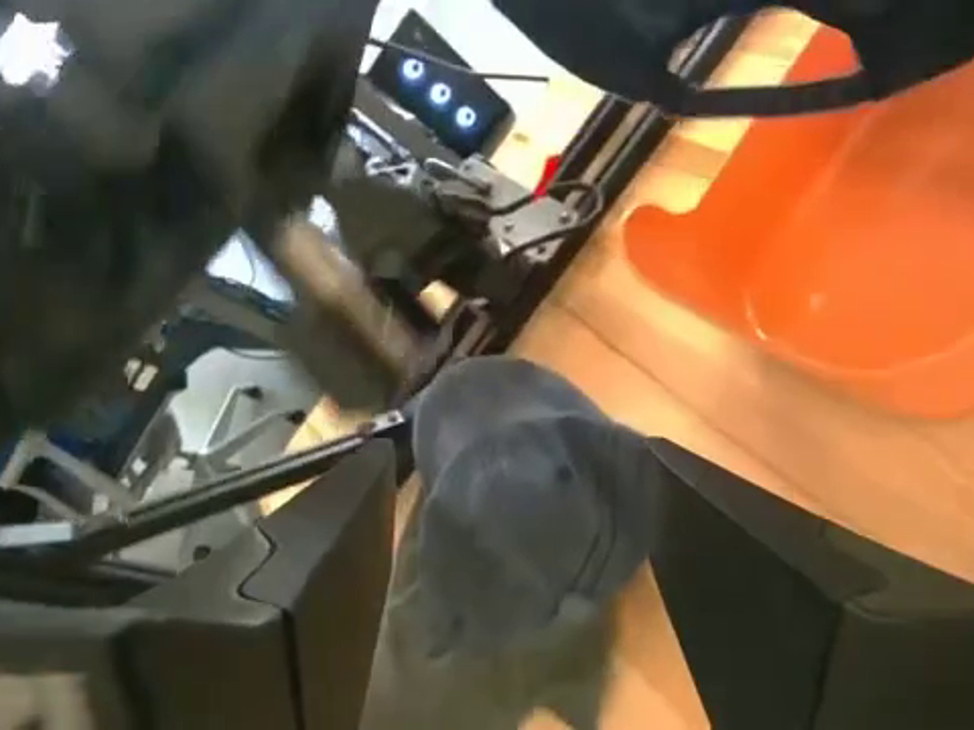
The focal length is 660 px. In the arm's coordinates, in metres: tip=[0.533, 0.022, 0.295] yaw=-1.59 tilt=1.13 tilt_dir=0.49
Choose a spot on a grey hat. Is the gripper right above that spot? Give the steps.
Grey hat: pixel (520, 497)
Where the gripper would land: (971, 658)
Gap right in the image ≈ -0.170 m
Gap up in the image ≈ 0.092 m
Image right, in the arm's axes = (cos(yaw), sin(yaw)) = (cos(-1.59), sin(-1.59)) = (-0.019, -1.000)
Image up, in the arm's axes = (-sin(yaw), cos(yaw)) = (1.000, -0.019)
Move = gap right × image right + gap up × image up = -0.170 × (-0.019, -1.000) + 0.092 × (1.000, -0.019) = (0.095, 0.168) m
Goal = tip + move = (0.533, 0.022) + (0.095, 0.168) = (0.628, 0.190) m
Distance to move = √(0.095² + 0.168²) = 0.193 m
Lined up (within 0.02 m)? 0.193 ≥ 0.02, so no
